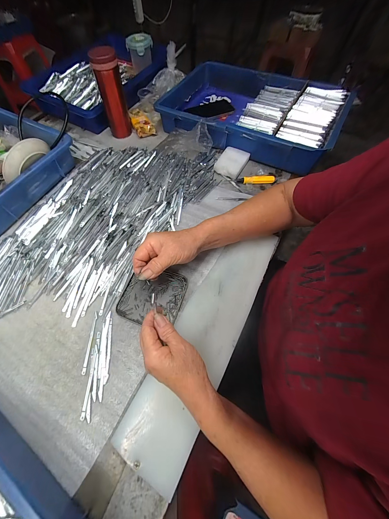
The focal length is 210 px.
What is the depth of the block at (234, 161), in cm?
50.7
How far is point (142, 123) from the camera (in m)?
0.591
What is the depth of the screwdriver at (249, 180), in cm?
48.6
